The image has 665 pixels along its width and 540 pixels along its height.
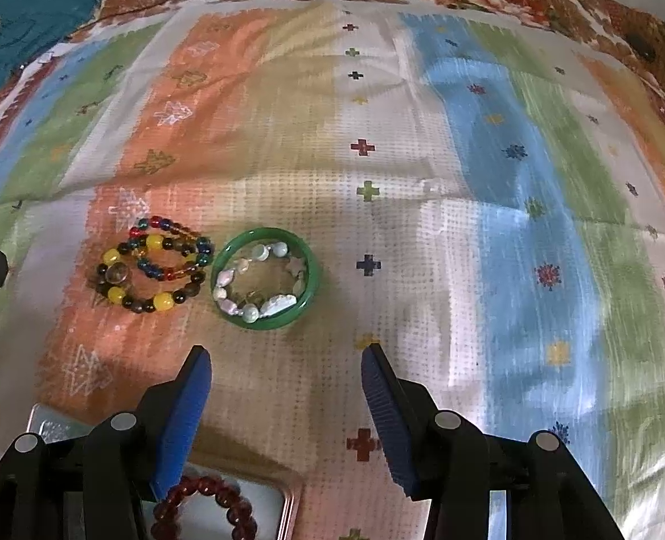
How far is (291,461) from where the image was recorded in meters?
0.180

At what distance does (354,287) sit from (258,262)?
6.8 cm

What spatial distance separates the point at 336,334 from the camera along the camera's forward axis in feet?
0.698

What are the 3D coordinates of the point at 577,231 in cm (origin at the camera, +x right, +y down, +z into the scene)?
(21.3, -3.2, 24.8)

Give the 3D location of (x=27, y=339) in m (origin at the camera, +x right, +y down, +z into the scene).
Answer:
(-0.237, 0.056, 0.194)

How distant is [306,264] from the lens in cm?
23.4

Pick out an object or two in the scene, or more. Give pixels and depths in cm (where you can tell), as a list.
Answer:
- red bracelet [208, 530]
- beads [154, 271]: 23.2 cm
- tray [282, 524]
- bangle [266, 288]

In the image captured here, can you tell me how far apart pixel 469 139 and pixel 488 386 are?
0.216 m

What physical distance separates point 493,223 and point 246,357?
0.660ft

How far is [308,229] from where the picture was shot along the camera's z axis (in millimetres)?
248

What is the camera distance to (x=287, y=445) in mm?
184

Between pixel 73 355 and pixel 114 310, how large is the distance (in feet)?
0.156

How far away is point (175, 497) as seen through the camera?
160 millimetres

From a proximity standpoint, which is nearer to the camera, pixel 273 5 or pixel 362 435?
pixel 362 435

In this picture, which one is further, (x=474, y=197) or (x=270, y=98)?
(x=270, y=98)

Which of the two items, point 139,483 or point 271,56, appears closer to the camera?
point 139,483

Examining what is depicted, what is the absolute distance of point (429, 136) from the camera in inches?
11.33

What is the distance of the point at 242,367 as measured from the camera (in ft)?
0.676
